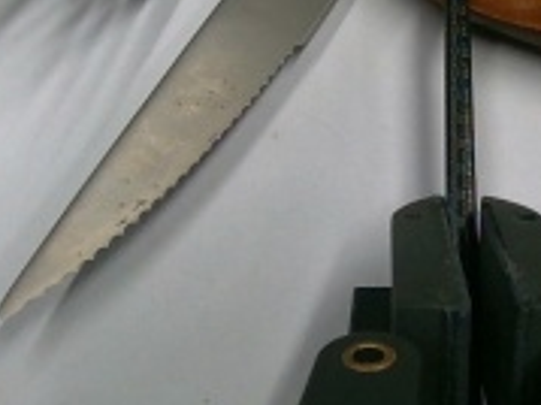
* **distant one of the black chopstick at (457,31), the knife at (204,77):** The knife.
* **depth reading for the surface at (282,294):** 115 millimeters.
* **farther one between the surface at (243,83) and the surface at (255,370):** The surface at (243,83).
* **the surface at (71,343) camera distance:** 115 millimeters.
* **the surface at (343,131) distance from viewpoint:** 130 millimeters.
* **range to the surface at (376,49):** 140 millimeters.
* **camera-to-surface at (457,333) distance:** 73 millimeters.
